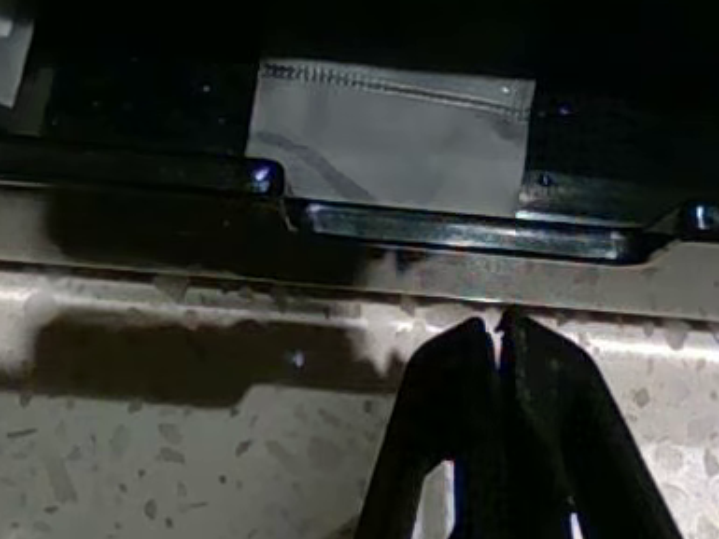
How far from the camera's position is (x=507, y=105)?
0.564ft

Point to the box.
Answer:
[436, 209]

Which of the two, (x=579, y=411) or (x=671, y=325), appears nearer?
(x=579, y=411)

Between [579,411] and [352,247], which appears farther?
[352,247]

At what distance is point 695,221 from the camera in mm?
131

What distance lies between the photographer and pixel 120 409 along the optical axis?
0.589ft

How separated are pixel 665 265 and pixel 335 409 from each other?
0.191 feet

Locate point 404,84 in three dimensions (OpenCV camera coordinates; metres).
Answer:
(0.006, -0.025, 0.172)

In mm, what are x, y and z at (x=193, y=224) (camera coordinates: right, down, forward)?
(-19, -5, 143)

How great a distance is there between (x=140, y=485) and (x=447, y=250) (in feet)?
0.208

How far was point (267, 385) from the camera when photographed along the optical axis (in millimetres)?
181

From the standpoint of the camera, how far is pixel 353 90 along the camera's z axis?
6.81 inches

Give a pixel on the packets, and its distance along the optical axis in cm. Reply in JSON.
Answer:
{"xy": [385, 129], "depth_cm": 17.2}

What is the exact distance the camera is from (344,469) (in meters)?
0.178

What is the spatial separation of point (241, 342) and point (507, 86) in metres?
0.053

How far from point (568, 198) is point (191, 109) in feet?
0.179

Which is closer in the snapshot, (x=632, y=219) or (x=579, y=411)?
(x=579, y=411)

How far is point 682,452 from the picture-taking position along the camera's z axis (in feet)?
0.593

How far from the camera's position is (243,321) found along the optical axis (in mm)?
183
